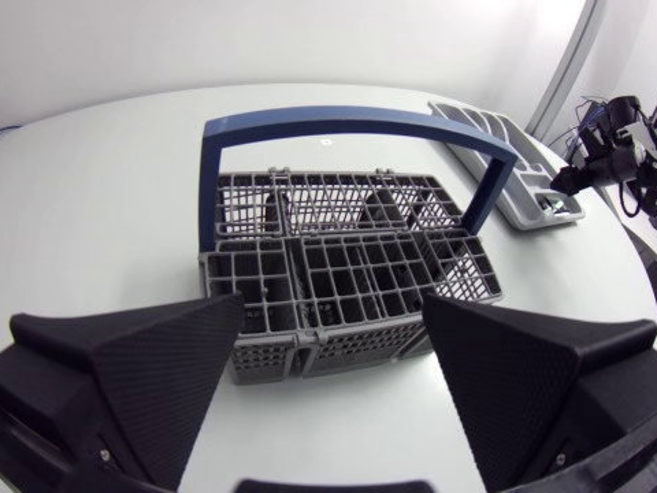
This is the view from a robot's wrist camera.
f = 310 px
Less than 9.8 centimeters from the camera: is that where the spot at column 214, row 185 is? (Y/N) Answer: N
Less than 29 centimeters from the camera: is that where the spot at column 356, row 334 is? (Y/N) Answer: Y
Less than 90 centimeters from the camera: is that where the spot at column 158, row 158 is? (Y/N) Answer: Y
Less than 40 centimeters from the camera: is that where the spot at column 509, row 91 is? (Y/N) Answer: N
